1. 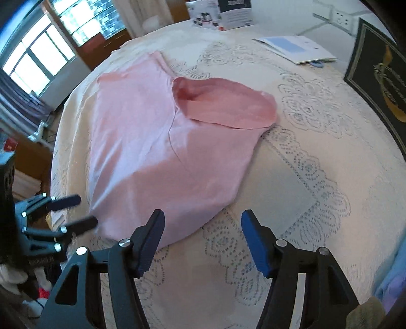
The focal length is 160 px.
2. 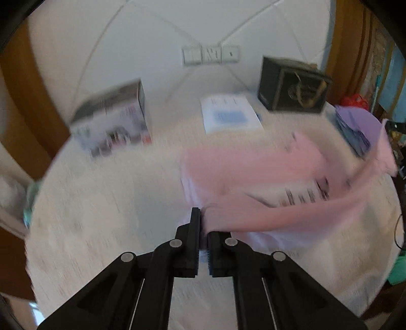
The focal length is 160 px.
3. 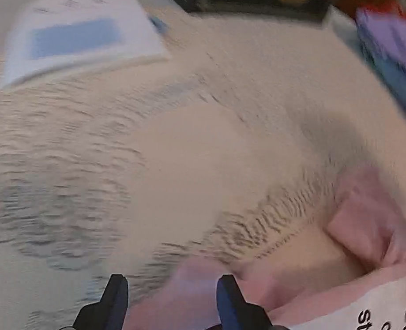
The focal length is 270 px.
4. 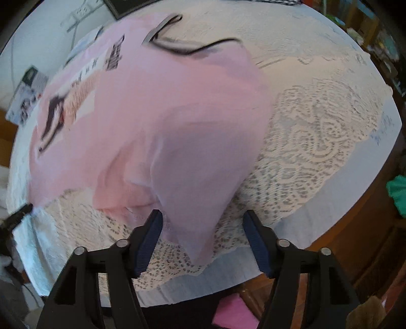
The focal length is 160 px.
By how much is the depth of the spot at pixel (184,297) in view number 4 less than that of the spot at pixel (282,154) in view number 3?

8.3 centimetres

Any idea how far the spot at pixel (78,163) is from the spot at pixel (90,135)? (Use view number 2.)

15.8 centimetres

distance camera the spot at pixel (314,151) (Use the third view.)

22.4 centimetres

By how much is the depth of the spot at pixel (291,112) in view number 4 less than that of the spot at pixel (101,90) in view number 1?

21.8 centimetres

